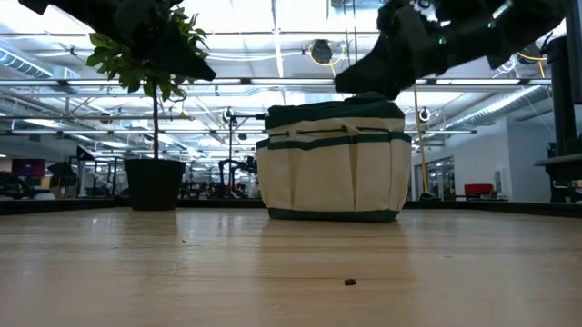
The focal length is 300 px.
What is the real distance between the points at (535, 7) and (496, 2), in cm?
4.2
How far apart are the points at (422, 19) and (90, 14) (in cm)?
35.9
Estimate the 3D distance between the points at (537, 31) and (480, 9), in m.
0.071
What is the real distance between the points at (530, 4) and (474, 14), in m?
0.058
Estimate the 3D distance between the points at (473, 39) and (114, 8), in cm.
39.6
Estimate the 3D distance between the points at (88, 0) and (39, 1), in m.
0.066
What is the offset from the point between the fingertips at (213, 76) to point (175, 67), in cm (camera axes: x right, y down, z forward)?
-3.7, -0.2, -2.9
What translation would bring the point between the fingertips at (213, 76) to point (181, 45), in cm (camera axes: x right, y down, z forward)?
-3.1, -2.9, -3.0
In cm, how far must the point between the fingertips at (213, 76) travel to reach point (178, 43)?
5.5
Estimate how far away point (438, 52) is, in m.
0.370
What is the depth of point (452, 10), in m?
0.388
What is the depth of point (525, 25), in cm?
36.2
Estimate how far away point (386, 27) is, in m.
0.431
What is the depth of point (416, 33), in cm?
30.7
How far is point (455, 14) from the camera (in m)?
0.393
